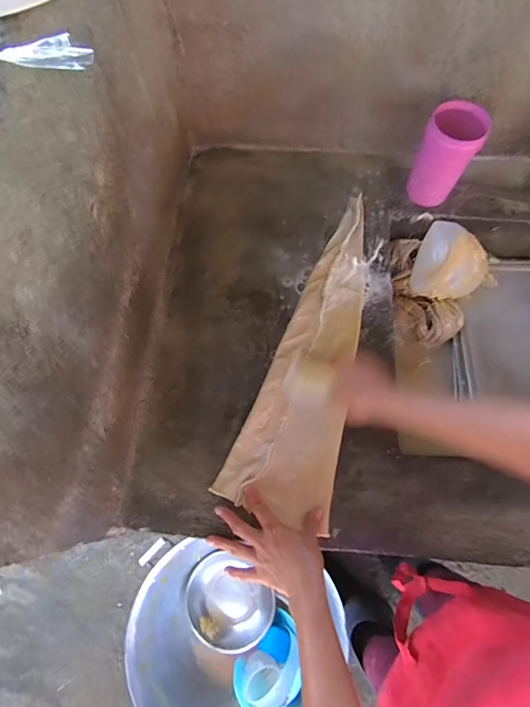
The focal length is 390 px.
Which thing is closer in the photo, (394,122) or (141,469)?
(141,469)

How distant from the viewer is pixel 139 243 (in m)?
0.540

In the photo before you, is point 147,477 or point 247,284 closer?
point 147,477

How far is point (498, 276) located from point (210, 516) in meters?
0.678

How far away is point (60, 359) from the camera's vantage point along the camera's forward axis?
36.2cm

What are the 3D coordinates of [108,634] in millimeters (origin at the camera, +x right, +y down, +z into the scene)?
(-433, 777, 1069)

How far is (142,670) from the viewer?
92.9 cm

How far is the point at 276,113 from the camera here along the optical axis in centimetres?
66.5

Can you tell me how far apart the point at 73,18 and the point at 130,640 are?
117.6 centimetres

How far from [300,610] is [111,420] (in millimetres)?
314

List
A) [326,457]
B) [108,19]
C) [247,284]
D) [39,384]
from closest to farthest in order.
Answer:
[39,384] → [108,19] → [326,457] → [247,284]

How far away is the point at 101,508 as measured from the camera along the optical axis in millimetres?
482

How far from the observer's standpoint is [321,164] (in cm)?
73.2

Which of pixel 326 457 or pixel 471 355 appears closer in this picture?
pixel 326 457

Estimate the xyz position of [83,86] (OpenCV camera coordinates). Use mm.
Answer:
(-174, -256, 370)

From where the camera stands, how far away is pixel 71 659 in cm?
105.4

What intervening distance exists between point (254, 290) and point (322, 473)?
306mm

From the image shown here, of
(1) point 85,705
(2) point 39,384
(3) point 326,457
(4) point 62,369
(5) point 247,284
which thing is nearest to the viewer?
(2) point 39,384

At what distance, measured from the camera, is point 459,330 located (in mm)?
720

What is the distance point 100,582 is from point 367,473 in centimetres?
97.8

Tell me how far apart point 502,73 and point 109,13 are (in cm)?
56.0

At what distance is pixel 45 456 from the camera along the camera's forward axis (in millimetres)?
346

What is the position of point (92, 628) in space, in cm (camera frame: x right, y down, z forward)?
(-47.9, 76.1, 107.2)
